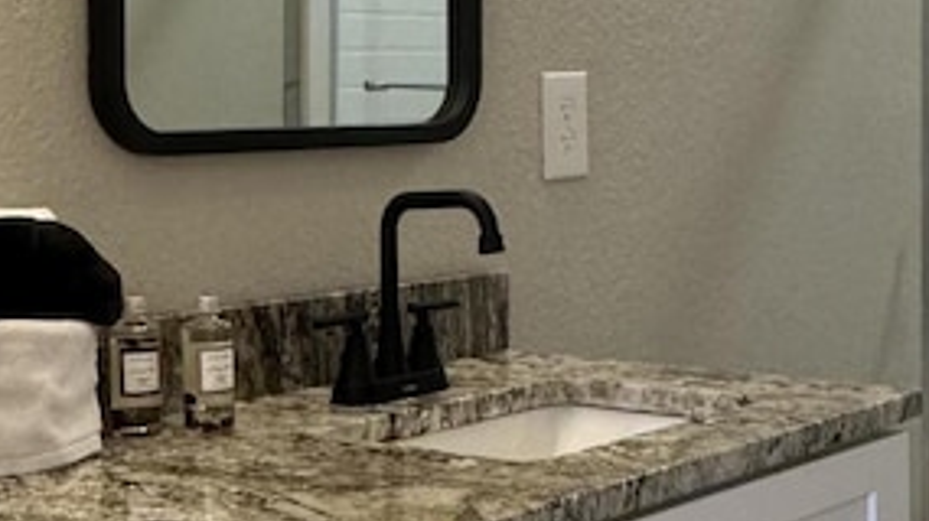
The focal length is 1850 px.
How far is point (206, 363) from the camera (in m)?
1.655
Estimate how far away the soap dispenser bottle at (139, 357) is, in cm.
161.3
